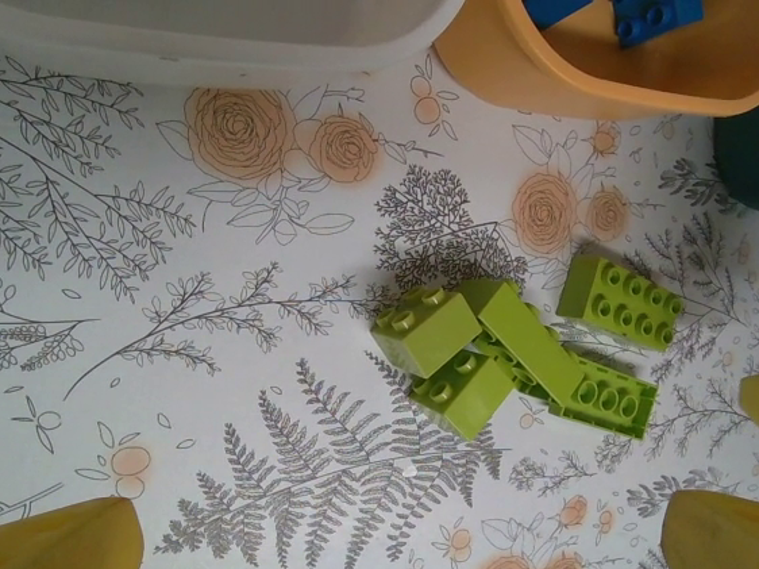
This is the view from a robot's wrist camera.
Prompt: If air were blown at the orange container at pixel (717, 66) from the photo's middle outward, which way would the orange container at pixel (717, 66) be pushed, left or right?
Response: Right.

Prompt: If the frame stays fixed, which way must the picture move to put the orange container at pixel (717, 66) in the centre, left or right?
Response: Left.

